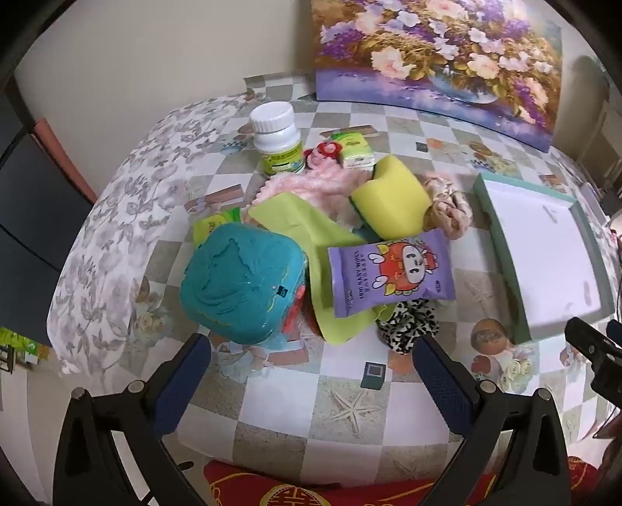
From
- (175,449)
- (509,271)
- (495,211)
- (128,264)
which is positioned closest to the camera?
(175,449)

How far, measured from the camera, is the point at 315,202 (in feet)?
0.903

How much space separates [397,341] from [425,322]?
3.0cm

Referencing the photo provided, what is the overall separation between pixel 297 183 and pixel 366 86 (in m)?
0.305

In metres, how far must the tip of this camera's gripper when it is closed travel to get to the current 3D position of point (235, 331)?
0.049

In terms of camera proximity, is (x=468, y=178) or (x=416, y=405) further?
(x=468, y=178)

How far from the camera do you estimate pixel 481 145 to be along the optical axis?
0.322m

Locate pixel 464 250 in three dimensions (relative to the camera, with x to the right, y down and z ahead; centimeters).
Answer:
(18.2, -2.0, 24.0)

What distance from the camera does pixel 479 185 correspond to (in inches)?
10.07

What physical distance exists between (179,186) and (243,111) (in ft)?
0.793

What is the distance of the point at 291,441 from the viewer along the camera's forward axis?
6.84 inches

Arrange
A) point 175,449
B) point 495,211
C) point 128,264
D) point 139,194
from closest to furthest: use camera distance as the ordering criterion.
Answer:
point 175,449, point 495,211, point 128,264, point 139,194

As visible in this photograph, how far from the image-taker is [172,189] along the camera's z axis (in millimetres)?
340

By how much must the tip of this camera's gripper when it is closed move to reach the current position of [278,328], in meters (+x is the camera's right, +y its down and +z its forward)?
(-0.021, 0.007, 0.029)

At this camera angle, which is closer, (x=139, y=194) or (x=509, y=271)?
(x=509, y=271)

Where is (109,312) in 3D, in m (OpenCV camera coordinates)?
(-0.292, 0.066, 0.252)

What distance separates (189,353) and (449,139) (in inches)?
18.51

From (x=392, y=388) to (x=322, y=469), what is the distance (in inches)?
3.97

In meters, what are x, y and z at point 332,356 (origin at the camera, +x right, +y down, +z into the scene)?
(0.021, 0.083, 0.209)

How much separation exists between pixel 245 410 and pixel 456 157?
1.477 feet

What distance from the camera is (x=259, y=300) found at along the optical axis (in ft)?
0.487

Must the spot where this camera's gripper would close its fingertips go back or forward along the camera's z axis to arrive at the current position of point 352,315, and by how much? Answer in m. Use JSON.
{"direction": "forward", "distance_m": 0.067}

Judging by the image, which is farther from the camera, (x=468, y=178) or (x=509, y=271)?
(x=468, y=178)

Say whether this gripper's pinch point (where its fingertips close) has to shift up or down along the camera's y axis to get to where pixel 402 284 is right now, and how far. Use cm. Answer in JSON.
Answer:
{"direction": "up", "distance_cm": 2.2}

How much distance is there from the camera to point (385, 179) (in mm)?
202

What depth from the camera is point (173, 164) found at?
377mm

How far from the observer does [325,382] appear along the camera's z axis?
199mm
